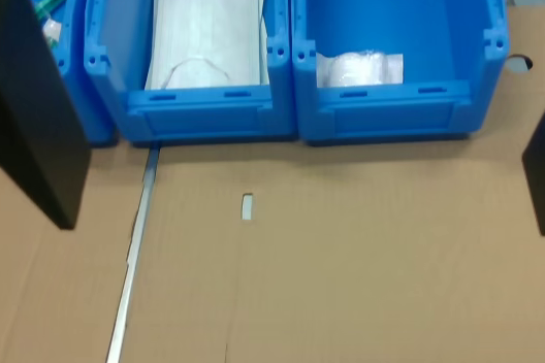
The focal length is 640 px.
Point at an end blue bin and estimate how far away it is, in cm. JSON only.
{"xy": [448, 29], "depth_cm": 59.2}
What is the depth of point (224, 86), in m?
0.510
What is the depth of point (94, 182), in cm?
53.8
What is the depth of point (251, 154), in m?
0.546
